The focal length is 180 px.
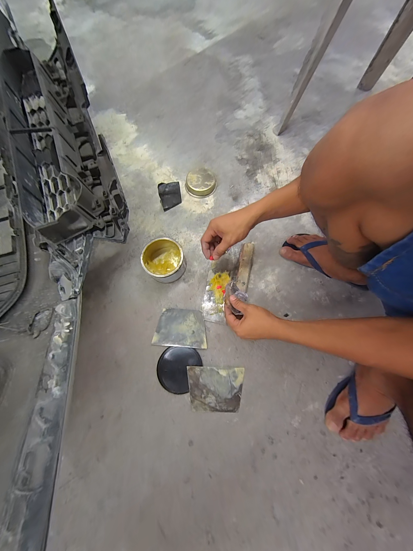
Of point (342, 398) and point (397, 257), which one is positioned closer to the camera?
point (397, 257)

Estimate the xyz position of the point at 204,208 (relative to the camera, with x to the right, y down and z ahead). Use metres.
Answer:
(-0.007, -0.222, 0.609)

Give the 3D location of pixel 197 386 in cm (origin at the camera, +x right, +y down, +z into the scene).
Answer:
(-2.1, 27.3, 45.2)

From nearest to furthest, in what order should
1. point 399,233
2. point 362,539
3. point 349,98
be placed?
point 399,233 < point 362,539 < point 349,98

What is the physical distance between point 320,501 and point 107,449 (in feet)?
1.62

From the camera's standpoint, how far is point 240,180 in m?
0.64

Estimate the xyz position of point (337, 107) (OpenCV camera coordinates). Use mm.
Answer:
(534, -682, 745)

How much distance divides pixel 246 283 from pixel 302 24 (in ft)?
4.42

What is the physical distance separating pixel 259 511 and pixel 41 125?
1.21 m

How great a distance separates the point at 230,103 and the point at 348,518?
1294 mm

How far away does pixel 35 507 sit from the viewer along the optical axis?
0.15 metres

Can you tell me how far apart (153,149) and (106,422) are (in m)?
0.85

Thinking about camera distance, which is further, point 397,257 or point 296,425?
point 296,425

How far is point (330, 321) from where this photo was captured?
0.33 metres

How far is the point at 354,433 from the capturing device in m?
0.41

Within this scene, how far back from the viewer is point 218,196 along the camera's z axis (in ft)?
2.03

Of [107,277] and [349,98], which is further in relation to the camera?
[349,98]

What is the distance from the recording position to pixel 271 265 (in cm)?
55.5

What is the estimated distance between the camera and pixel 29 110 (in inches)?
24.01

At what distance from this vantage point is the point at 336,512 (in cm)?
40.1

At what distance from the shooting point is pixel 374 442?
0.43m

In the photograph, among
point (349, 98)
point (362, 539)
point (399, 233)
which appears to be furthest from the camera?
point (349, 98)

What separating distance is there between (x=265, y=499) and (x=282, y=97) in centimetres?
129.1
